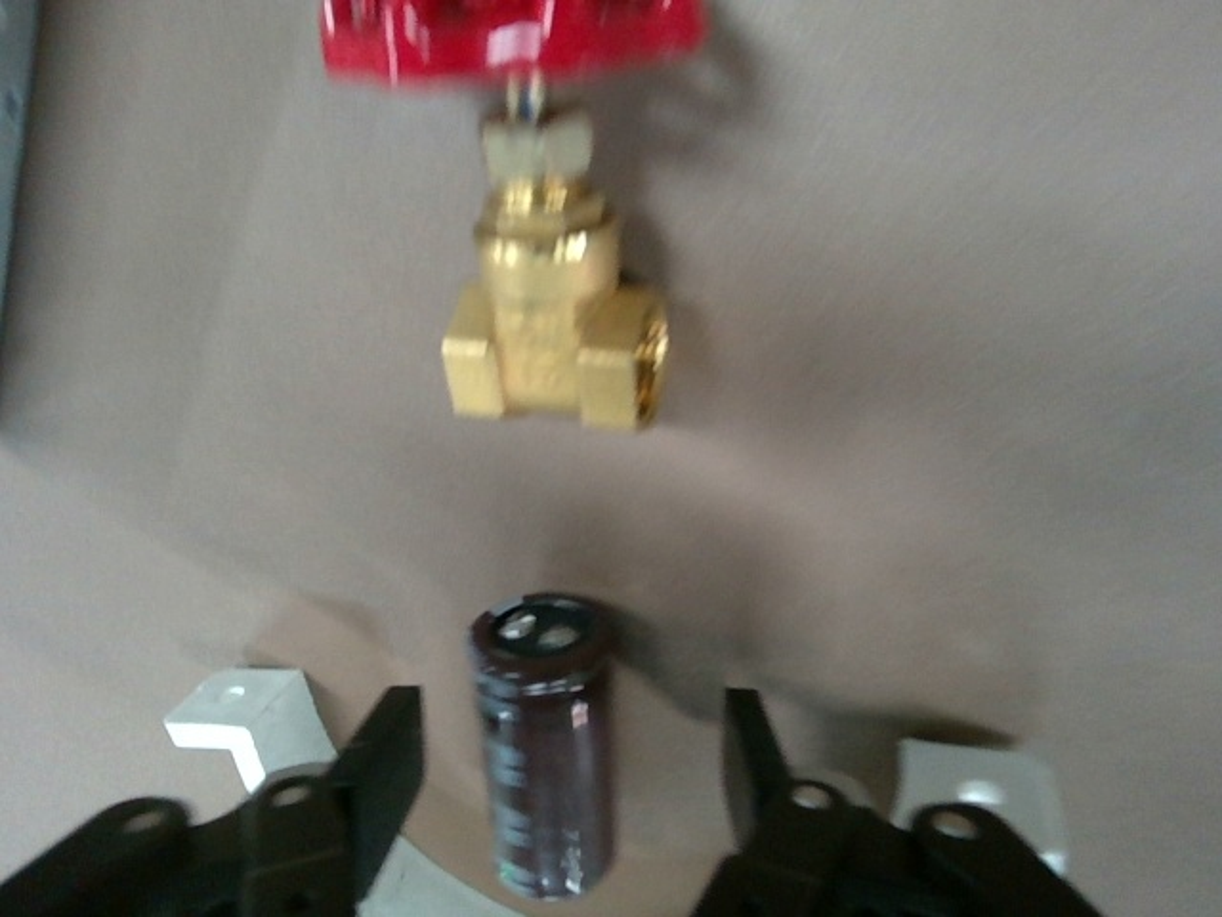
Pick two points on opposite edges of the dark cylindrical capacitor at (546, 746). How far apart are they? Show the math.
True size ~ 2.5 cm
Endpoints: (485, 747), (609, 746)
Size in pixels = sqrt((609 - 485)**2 + (747 - 746)**2) = 124 px
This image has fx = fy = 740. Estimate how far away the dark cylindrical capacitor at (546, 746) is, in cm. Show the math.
Depth = focal length * true size / size in pixels = 740 * 2.5 / 124 = 14.9 cm
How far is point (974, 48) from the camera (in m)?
0.109
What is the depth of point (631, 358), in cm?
11.7
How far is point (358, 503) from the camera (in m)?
0.174
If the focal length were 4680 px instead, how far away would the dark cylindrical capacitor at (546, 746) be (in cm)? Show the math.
Depth = focal length * true size / size in pixels = 4680 * 2.5 / 124 = 94.4 cm
